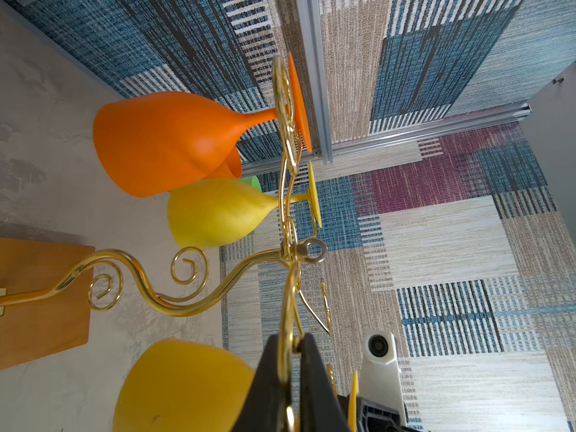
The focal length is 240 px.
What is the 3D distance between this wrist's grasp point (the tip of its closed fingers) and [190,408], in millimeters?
125

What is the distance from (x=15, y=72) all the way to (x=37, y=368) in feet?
1.12

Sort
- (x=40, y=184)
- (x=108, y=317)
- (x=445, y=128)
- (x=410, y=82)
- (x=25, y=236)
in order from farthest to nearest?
(x=445, y=128), (x=410, y=82), (x=108, y=317), (x=40, y=184), (x=25, y=236)

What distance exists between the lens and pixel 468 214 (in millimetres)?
666

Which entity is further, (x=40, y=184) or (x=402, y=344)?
(x=402, y=344)

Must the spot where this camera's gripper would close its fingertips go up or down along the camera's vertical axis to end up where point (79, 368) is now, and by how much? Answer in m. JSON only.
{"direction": "down", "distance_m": 0.143}

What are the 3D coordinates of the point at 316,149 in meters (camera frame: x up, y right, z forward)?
(0.200, 0.092, 0.770)

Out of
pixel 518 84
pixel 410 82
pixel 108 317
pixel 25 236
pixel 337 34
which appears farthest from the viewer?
pixel 518 84

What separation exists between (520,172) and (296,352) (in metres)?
0.87

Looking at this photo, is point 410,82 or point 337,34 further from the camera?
point 410,82

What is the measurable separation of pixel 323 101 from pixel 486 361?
69.6 cm

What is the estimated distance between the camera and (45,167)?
32.2cm

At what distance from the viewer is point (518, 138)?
26.66 inches

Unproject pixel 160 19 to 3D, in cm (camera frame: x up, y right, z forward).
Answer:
(28.8, -19.8, 37.1)

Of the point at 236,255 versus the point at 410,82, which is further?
the point at 236,255

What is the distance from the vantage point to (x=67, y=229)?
0.34m

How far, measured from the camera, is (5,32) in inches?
11.71

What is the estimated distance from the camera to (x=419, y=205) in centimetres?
70.1

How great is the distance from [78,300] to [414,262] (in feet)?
2.36

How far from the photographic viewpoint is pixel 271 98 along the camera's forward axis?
55.9 cm

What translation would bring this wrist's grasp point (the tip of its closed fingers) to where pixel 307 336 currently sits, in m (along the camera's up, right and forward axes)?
(0.006, 0.008, -0.005)

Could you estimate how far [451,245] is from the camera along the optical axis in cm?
66.0

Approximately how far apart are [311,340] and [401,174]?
0.74 m

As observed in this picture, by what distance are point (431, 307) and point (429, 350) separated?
3.91 inches

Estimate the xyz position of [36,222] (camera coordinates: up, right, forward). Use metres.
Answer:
(-0.007, -0.315, 0.305)

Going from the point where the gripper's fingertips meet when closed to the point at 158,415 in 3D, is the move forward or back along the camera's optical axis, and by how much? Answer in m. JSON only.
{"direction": "forward", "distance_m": 0.074}

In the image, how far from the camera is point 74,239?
34.6 cm
